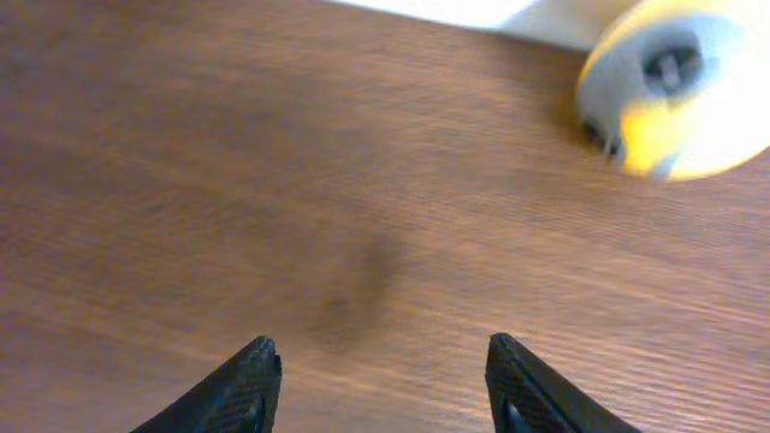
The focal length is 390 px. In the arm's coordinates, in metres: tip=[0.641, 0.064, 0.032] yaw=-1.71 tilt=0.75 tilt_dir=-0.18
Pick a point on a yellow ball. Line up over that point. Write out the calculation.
Yellow ball: pixel (675, 89)
Spot straight below the gripper: (378, 349)
Error right in the image ≈ 0.091 m
Error up in the image ≈ 0.079 m
Image right, in the arm's axes = (cos(yaw), sin(yaw)) = (cos(-1.71), sin(-1.71)) = (-0.139, -0.990)
Image up, in the arm's axes = (-sin(yaw), cos(yaw)) = (0.990, -0.139)
Move = error right × image right + error up × image up = 0.091 × (-0.139, -0.990) + 0.079 × (0.990, -0.139) = (0.066, -0.101) m
New position = tip + move = (0.641, 0.064) + (0.066, -0.101) = (0.707, -0.037) m
Length of the move = √(0.066² + (-0.101)²) = 0.121 m
Lined up already (within 0.02 m)? 0.121 ≥ 0.02, so no
